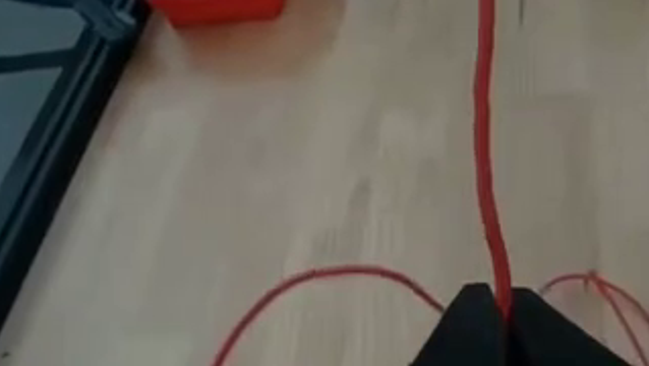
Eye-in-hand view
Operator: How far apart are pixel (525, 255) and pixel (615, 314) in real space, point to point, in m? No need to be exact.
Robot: My estimate is 0.06 m.
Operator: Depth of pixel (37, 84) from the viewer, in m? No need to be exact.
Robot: 1.99 m from the camera.
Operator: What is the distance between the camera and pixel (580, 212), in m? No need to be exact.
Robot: Somewhere near 0.33 m.
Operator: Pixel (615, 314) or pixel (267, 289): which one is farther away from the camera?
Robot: Pixel (267, 289) is further away.
